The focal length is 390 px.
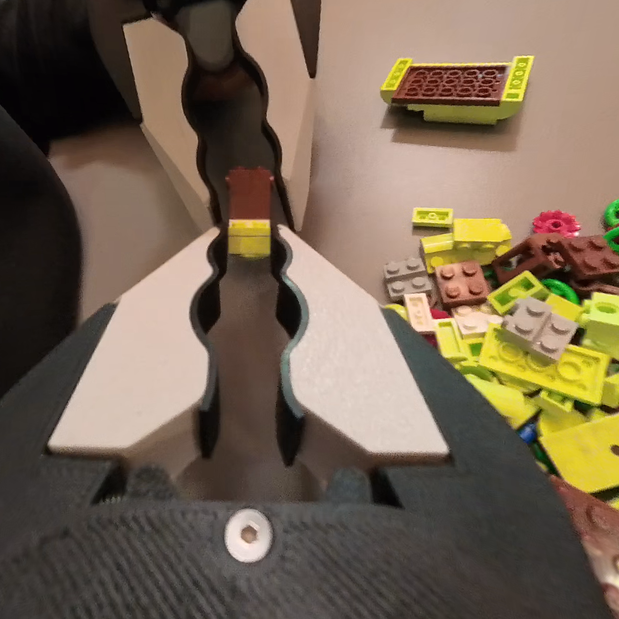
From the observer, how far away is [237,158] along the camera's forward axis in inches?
8.99

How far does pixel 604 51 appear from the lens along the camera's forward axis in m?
0.201

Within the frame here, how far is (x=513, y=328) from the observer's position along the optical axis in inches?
5.57

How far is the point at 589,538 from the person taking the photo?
126mm

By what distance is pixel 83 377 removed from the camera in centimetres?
7.2

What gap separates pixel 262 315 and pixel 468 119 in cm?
13.8

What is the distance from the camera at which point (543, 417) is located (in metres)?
0.142

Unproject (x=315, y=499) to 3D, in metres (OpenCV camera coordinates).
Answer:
(0.000, 0.067, 0.155)

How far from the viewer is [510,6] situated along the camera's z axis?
0.225 metres

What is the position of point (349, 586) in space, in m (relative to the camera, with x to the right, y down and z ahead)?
(0.004, 0.031, 0.051)

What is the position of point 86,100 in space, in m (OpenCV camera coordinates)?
(-0.169, -0.158, 0.256)

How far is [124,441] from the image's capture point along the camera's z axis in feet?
0.208

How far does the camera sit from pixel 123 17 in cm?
14.1
